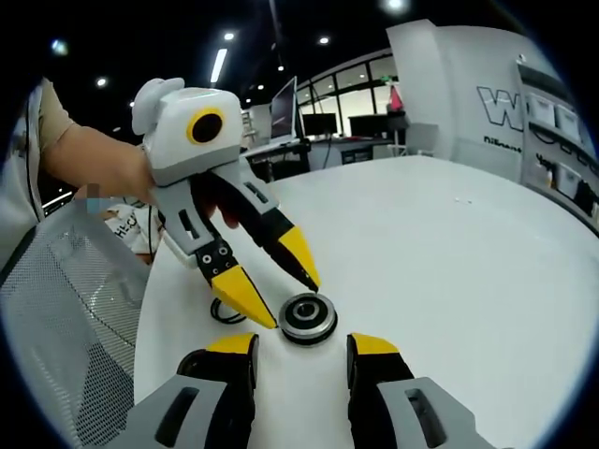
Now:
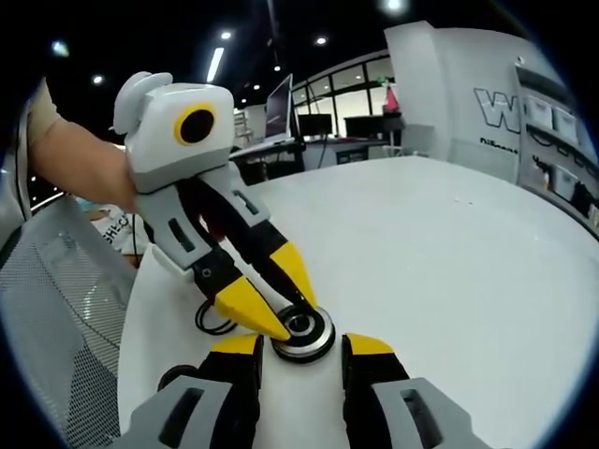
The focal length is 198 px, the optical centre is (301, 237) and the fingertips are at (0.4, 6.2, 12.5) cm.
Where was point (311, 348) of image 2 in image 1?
[315, 331]
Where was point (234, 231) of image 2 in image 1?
[246, 218]
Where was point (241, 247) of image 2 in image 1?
[253, 231]
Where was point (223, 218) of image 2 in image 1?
[235, 206]
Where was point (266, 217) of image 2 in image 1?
[275, 205]
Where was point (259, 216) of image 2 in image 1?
[269, 204]
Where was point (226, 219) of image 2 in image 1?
[239, 207]
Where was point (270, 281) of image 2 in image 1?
[279, 261]
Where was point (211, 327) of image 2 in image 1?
[226, 317]
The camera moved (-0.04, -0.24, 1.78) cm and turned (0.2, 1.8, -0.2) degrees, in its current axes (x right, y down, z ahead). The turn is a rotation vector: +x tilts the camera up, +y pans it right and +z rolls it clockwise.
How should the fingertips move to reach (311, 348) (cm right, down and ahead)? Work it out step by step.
Match in image 1: (315, 331)
Lens distortion: too large to triangulate
Estimated depth ≈ 10.4 cm
Right of the camera ≈ 0.6 cm
Down from the camera ≈ 6.6 cm
Offset = (right, down, depth) − fingertips = (0.6, 6.6, 10.4) − (0.4, 6.2, 12.5) = (0.2, 0.4, -2.1) cm
Is that point where the fingertips would close? yes
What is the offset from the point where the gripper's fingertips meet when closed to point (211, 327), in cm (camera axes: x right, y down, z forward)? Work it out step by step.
Match in image 1: (226, 317)
Lens distortion: too large to triangulate
Estimated depth ≈ 14.2 cm
Right of the camera ≈ -7.5 cm
Down from the camera ≈ 7.6 cm
Offset = (right, down, depth) − fingertips = (-7.5, 7.6, 14.2) − (0.4, 6.2, 12.5) = (-7.9, 1.4, 1.7) cm
Is that point where the fingertips would close? no
